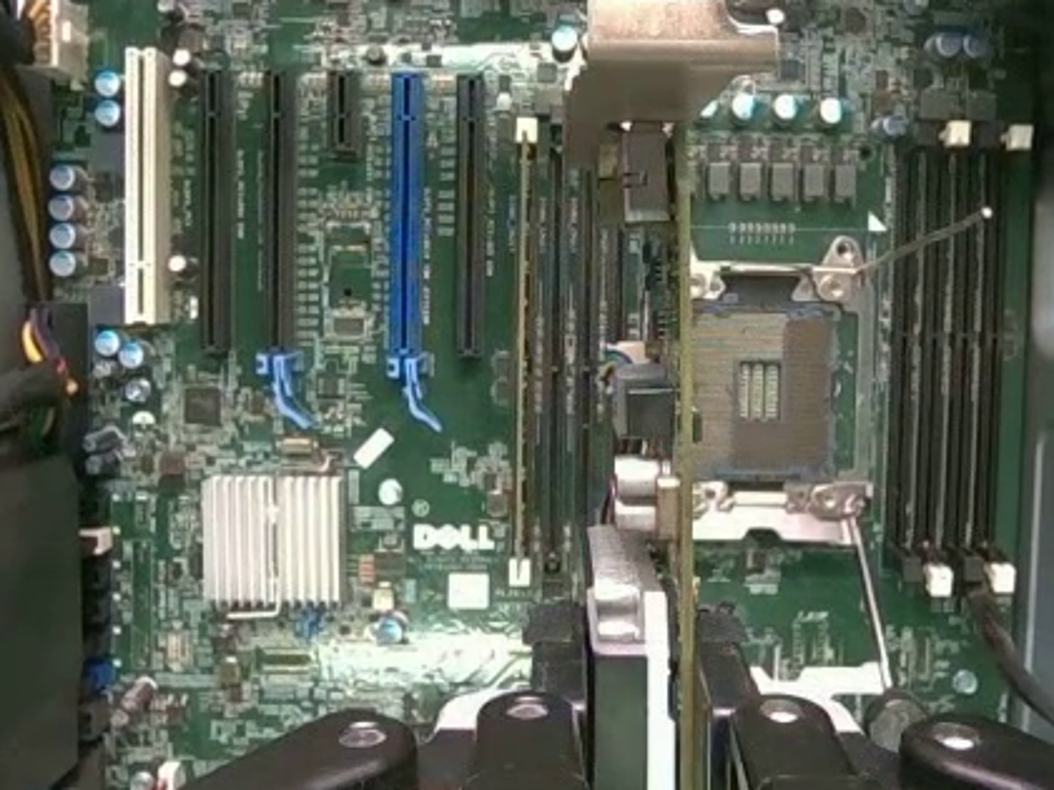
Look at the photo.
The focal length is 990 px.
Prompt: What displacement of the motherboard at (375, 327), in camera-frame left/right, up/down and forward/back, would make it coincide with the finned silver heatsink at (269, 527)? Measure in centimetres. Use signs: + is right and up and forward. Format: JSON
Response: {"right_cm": -3.3, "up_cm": -6.5, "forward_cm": -0.5}

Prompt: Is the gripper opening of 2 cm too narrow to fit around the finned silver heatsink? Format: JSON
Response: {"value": true}

